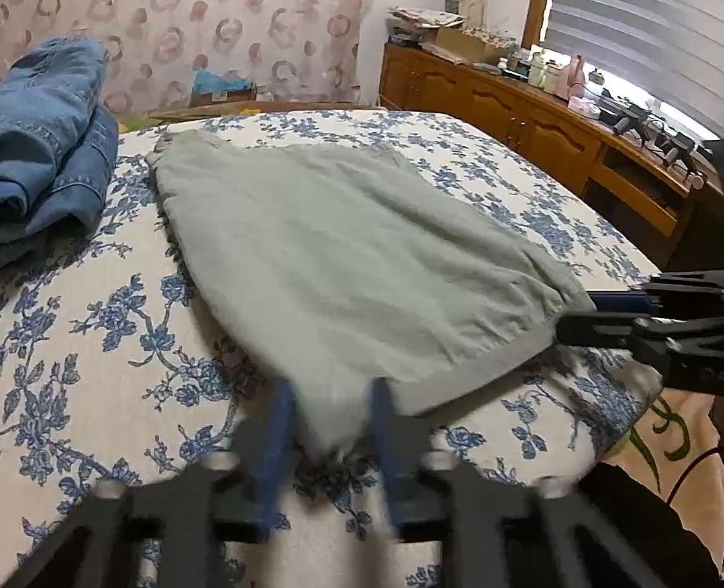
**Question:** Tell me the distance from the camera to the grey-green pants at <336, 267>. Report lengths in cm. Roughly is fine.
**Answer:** 19 cm.

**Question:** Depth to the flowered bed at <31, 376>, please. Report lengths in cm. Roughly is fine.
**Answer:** 13 cm.

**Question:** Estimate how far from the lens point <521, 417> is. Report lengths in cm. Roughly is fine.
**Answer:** 17 cm.

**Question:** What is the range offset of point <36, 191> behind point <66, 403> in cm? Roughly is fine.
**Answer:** 4 cm.

